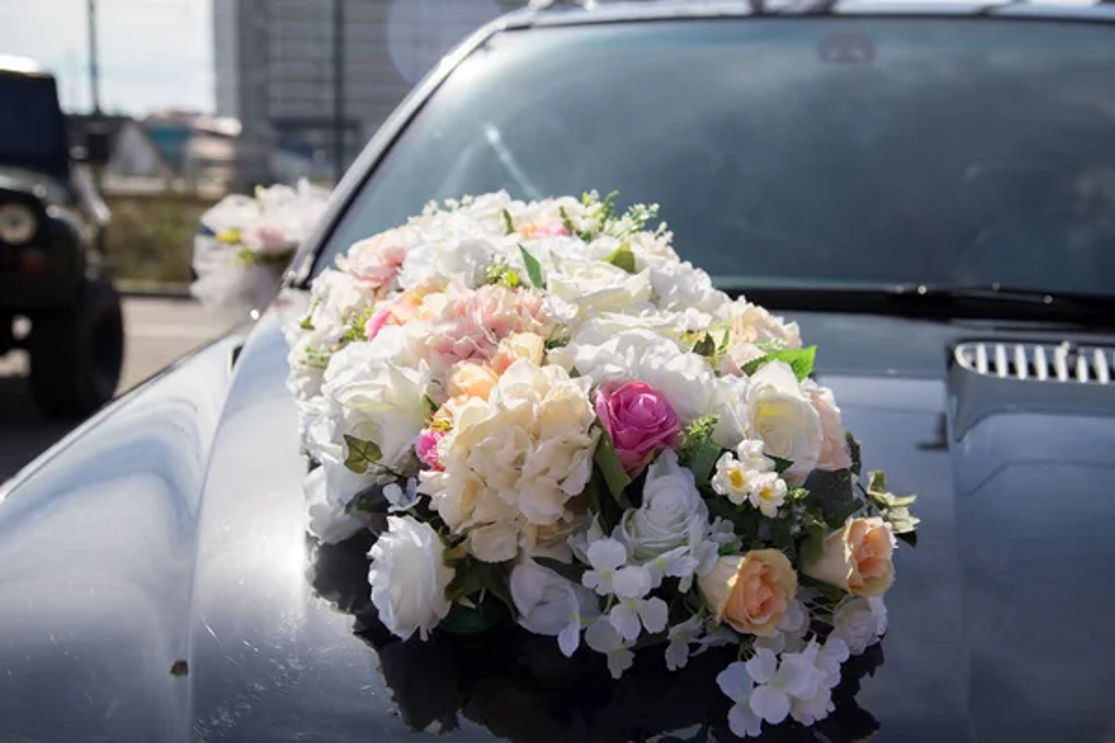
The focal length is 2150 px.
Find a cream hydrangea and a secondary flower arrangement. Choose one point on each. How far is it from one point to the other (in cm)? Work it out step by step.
Cream hydrangea: at (515, 456), depth ≈ 197.2 cm
Secondary flower arrangement: at (591, 450), depth ≈ 200.0 cm
Offset in the image plane ≈ 7.1 cm
Depth offset = 200.0 − 197.2 = 2.8 cm
Straight-line distance = √(offset in the image plane² + depth offset²) = √(7.1² + 2.8²) = 7.6 cm
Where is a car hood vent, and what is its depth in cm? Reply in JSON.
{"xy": [1039, 361], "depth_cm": 256.8}
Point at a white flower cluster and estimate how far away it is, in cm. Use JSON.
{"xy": [251, 244], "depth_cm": 325.3}
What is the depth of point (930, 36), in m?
3.17
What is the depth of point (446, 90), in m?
3.23
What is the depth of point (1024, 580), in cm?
210.7
